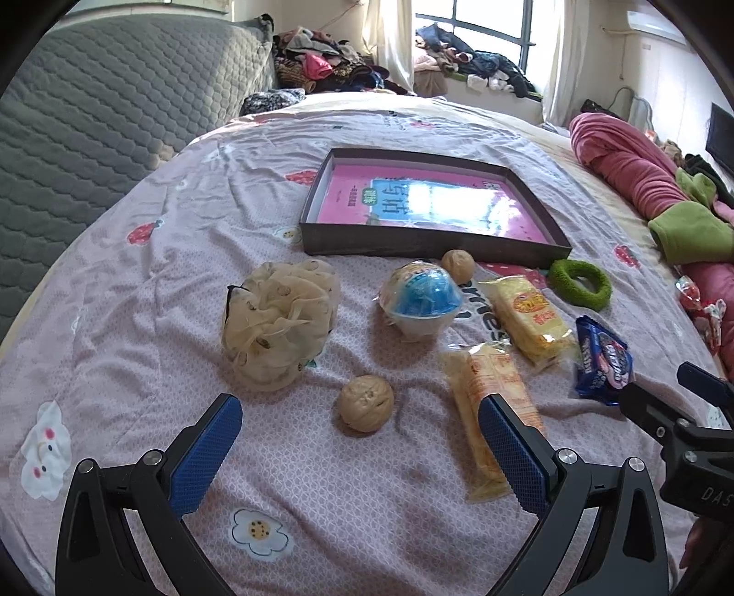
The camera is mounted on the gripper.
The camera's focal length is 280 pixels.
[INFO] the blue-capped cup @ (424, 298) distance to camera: 16.6 cm.
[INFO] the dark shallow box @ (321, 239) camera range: 26.6 cm.
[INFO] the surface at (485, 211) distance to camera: 34.0 cm.
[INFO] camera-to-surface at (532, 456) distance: 6.6 cm.
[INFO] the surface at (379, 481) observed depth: 13.5 cm.
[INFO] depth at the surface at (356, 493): 12.8 cm.
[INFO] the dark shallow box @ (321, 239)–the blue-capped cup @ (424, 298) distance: 14.1 cm.
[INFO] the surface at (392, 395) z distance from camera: 16.2 cm.
